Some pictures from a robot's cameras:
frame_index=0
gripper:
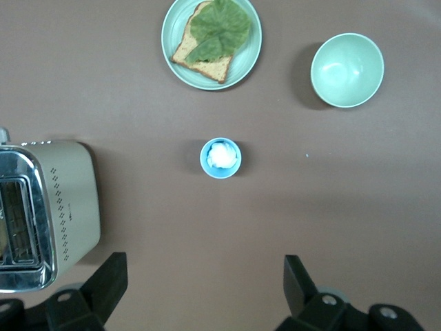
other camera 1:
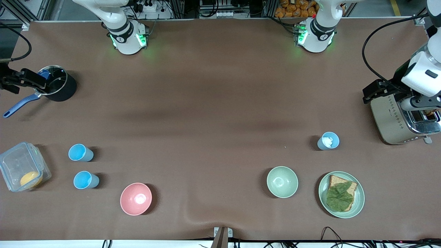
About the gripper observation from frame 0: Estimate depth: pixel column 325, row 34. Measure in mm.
Roughly 540 mm.
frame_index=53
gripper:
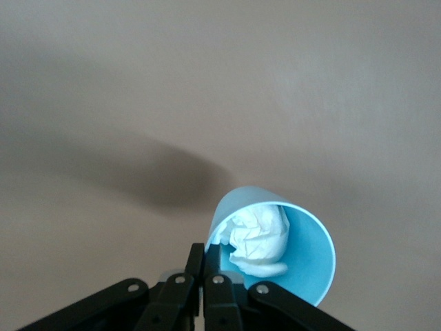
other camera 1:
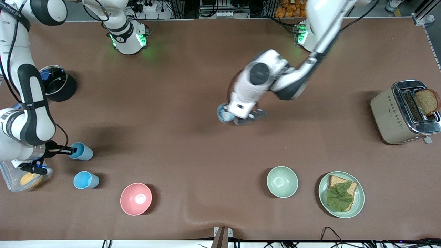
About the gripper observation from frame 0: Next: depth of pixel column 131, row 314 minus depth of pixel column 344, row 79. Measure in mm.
109 mm farther.
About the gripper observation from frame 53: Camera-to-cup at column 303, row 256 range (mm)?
179 mm.
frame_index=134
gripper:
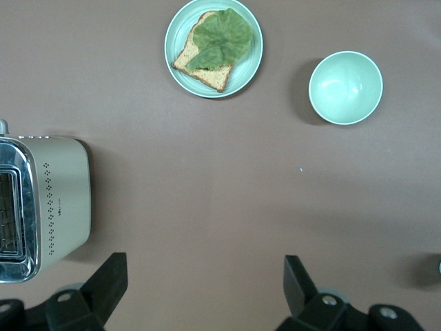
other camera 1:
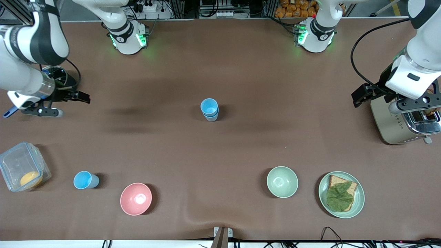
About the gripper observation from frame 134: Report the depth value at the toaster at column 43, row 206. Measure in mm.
454 mm.
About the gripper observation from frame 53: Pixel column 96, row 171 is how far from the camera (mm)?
About 271 mm from the camera.
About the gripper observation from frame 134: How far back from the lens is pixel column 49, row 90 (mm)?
Close to 591 mm.
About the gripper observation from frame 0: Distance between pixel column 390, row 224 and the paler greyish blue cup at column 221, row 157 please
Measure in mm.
They're about 409 mm apart.
